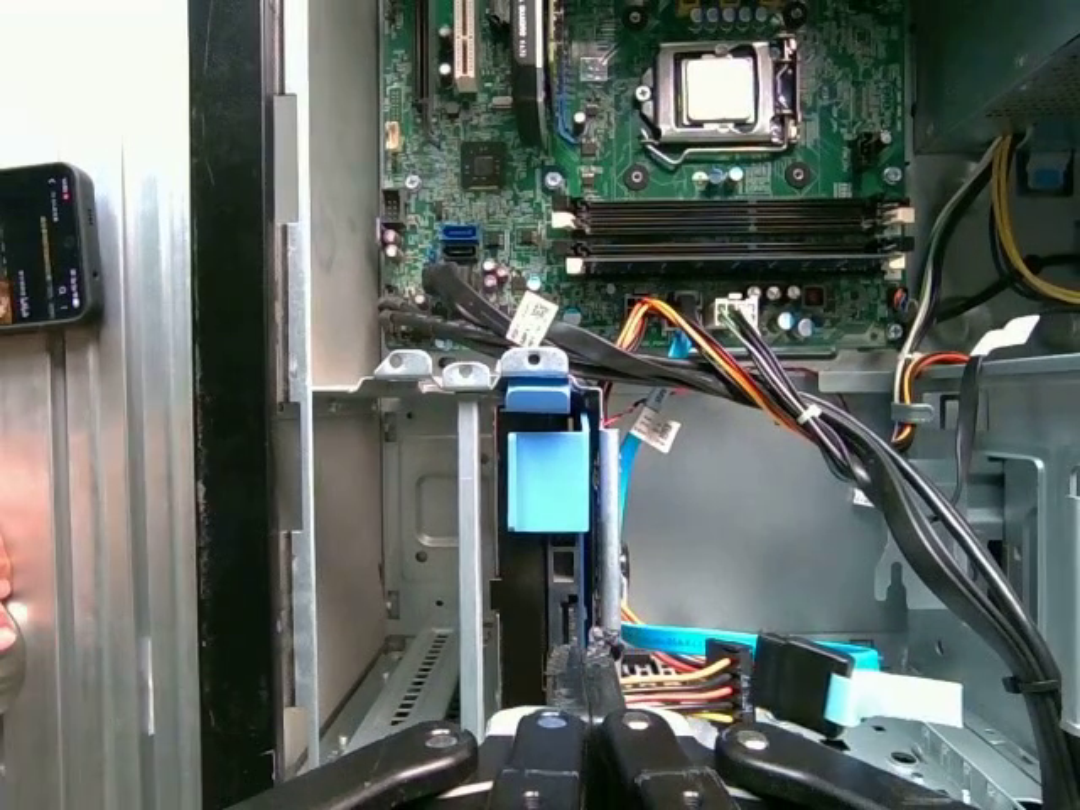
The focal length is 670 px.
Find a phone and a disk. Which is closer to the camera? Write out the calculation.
Phone: pixel (46, 245), depth ~ 32.2 cm
Disk: pixel (547, 483), depth ~ 17.4 cm
Comparison: 17.4 < 32.2
Closer: disk
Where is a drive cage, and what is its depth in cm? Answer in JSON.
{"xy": [421, 507], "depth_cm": 32.9}
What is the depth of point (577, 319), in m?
0.308
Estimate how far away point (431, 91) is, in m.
0.310
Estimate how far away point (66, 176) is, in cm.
32.1
